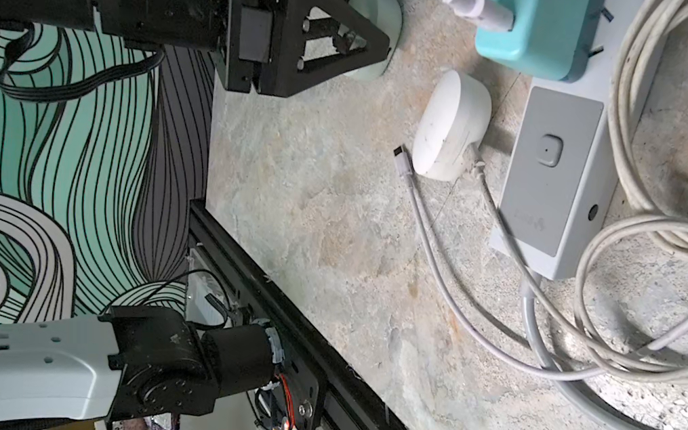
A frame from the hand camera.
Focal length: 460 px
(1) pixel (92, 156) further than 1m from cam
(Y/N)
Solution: N
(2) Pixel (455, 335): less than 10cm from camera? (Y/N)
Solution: N
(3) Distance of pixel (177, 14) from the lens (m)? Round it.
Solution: The camera is 0.28m from pixel (177, 14).
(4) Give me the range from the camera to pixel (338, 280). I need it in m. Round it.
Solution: 0.40m, roughly.
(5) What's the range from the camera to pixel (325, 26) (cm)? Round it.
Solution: The camera is 31cm from pixel (325, 26).
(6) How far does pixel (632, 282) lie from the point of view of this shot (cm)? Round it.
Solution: It's roughly 19cm from the lens.
